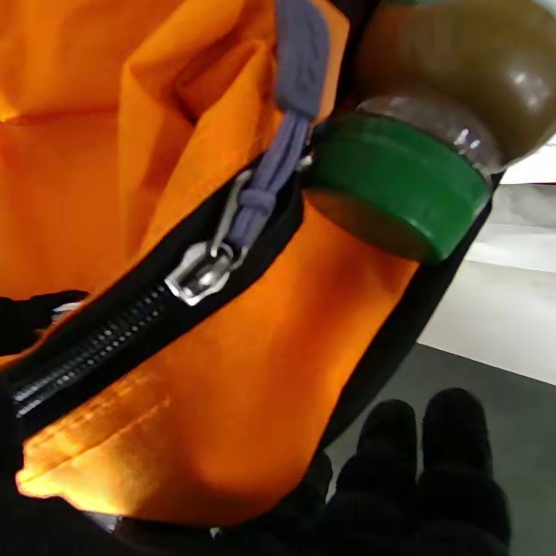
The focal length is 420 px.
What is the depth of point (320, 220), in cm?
10.0
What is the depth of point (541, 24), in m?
0.077
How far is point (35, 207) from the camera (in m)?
0.199
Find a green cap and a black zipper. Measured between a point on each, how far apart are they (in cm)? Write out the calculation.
Green cap: pixel (391, 184), depth ≈ 8.3 cm
Black zipper: pixel (138, 317), depth ≈ 8.1 cm
Offset across the image ≈ 5.6 cm
Depth offset = 8.3 - 8.1 = 0.2 cm
Total distance = sqrt(offset across the image^2 + depth offset^2) = sqrt(5.6^2 + 0.2^2) = 5.6 cm
